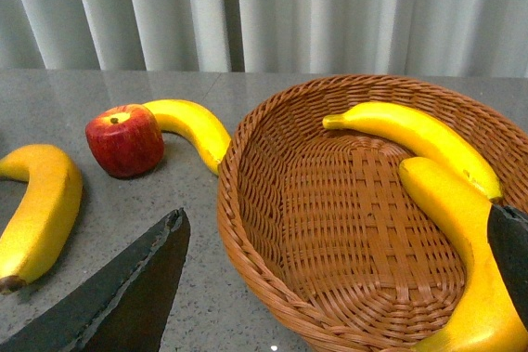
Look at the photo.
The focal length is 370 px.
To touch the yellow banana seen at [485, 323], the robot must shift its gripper 87mm to the right, 106mm down and 37mm forward.
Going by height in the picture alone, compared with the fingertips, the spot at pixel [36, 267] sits lower.
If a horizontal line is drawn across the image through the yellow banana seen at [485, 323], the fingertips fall above it.
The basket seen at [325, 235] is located 201mm from the end effector's fingertips.
